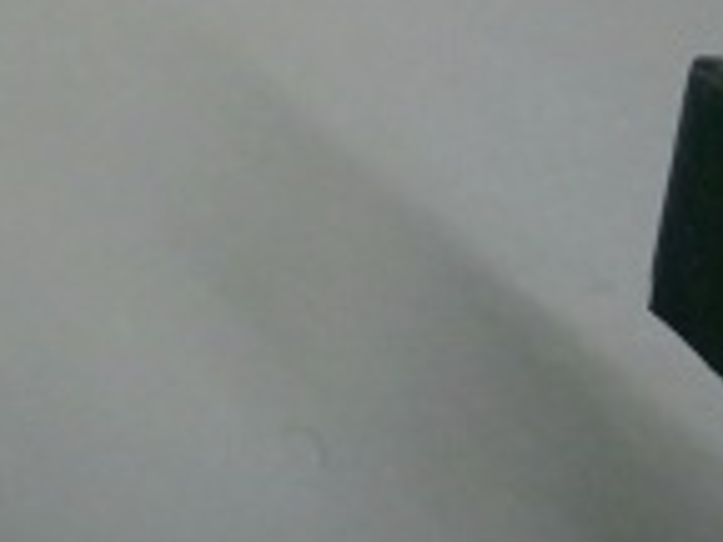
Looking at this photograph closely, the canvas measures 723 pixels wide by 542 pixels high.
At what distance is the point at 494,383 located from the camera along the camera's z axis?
0.465 feet

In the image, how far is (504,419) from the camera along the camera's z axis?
14.0 cm

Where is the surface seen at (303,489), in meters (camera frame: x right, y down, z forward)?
(-0.008, 0.027, 0.140)

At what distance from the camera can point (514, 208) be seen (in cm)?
15.0

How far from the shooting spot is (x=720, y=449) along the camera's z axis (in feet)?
0.445

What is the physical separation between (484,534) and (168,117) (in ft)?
0.240

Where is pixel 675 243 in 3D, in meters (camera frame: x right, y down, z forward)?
(0.028, -0.003, 0.106)

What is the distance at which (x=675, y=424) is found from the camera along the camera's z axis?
0.137 meters

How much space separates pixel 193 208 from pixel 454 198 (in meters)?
0.037

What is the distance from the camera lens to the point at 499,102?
0.156 meters

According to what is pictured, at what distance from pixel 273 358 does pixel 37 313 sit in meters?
0.035

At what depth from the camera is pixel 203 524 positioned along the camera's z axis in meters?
0.140

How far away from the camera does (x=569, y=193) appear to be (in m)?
0.150

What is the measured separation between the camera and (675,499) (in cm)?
13.4

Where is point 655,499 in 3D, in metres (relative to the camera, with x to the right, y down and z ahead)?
(0.032, 0.025, 0.135)

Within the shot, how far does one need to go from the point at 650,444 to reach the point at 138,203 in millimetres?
74

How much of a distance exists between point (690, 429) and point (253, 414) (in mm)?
52

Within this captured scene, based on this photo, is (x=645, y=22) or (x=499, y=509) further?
(x=645, y=22)

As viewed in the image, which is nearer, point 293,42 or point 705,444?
point 705,444

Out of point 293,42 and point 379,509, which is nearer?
point 379,509
